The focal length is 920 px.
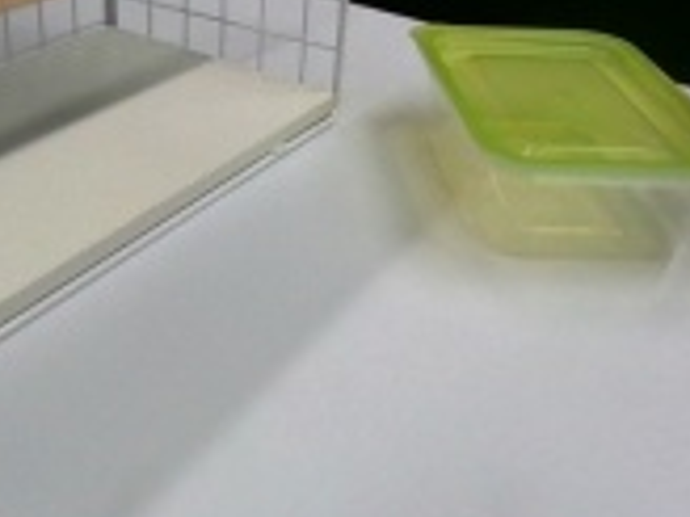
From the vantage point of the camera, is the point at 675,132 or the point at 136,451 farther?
the point at 675,132

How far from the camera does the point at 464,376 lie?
0.316m

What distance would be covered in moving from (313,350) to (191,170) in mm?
115

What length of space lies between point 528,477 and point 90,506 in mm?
127

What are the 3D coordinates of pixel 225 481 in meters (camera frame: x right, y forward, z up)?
(-0.035, 0.264, -0.064)

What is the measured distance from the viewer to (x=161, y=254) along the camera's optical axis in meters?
0.357

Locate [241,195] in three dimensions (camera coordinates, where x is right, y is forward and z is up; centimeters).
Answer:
(-4.6, 40.3, 2.8)

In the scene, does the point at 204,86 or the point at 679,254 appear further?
the point at 204,86

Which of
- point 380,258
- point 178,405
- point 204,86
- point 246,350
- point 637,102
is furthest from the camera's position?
point 204,86

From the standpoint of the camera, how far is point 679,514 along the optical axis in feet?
0.899

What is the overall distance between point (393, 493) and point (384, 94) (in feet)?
0.950

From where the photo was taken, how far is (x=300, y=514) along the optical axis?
0.258 metres

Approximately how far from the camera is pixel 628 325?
1.151ft

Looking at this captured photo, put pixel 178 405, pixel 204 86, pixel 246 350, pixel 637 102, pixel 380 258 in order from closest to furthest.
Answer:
pixel 178 405
pixel 246 350
pixel 380 258
pixel 637 102
pixel 204 86

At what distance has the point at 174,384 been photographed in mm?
297

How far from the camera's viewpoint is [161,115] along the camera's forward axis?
43.1 centimetres

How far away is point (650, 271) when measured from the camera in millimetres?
384

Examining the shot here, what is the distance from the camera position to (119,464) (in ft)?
0.871

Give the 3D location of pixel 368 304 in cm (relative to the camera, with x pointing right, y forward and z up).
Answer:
(0.8, 34.5, -1.7)

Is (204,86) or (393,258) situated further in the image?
(204,86)

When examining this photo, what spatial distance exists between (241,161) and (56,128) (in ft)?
0.285

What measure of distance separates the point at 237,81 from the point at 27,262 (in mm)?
188

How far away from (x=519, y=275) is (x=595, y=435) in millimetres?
89
